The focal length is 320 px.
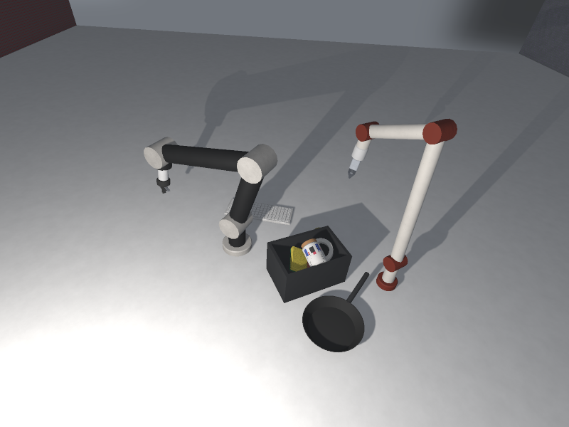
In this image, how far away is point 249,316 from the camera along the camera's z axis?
1.278m

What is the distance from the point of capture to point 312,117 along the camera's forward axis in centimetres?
275.8

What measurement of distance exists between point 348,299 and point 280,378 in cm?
40.6

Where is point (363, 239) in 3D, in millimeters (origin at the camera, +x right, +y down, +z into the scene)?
(409, 134, 1653)

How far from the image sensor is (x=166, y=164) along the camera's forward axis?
4.820ft

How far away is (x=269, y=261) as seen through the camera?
138.7 cm

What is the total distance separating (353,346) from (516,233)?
1.235 meters

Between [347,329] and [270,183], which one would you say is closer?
[347,329]

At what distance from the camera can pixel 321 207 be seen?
6.009 feet

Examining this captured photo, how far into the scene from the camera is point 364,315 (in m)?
1.313

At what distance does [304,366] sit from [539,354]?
2.993 feet

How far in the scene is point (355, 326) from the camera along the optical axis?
49.81 inches

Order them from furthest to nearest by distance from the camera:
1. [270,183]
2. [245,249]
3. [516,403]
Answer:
[270,183]
[245,249]
[516,403]

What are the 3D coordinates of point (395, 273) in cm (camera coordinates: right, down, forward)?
(47.4, 25.6, 136.3)

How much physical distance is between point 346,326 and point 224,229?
0.657m

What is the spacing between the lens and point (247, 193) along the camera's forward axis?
126.5 centimetres

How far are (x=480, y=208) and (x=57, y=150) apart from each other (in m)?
2.707

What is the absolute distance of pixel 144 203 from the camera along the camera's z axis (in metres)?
1.767

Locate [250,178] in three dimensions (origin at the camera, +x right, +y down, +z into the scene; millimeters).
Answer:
(-124, -127, 1179)

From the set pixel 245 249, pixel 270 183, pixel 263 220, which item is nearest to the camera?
pixel 245 249

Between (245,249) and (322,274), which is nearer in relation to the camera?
(322,274)

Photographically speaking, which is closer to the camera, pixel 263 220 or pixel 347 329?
pixel 347 329

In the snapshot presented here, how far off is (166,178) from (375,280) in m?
1.095
